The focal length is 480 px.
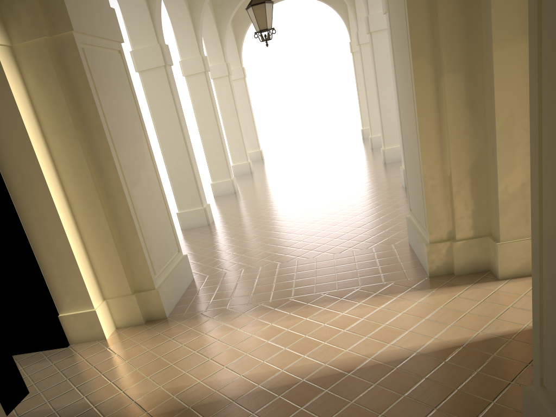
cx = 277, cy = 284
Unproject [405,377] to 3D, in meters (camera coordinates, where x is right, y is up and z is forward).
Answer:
(1.11, -0.81, 4.13)

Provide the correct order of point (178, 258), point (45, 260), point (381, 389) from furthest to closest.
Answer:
1. point (178, 258)
2. point (45, 260)
3. point (381, 389)

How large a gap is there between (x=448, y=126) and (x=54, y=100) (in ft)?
14.7

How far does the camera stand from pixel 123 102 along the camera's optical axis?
20.8 ft

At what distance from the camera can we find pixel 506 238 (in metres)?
5.36

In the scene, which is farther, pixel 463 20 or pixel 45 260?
pixel 45 260

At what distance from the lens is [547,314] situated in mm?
2597

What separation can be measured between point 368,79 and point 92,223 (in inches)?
545

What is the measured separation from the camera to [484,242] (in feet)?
18.6

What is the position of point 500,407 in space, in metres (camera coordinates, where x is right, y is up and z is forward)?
(1.66, -0.92, 3.54)

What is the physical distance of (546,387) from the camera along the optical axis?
9.11 feet

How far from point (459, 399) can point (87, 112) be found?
16.6ft

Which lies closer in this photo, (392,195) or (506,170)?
(506,170)

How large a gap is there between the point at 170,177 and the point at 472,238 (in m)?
7.48

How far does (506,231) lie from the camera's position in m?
5.33

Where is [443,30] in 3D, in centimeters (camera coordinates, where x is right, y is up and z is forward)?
(171, 261, 490)

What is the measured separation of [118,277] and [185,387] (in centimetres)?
227

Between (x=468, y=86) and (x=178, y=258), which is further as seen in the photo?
(x=178, y=258)

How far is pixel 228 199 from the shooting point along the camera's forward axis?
1409cm

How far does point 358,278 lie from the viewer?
640 cm

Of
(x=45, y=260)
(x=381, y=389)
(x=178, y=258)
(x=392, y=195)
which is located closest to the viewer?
(x=381, y=389)

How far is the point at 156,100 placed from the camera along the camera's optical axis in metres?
10.5

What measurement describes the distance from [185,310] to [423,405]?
3827mm
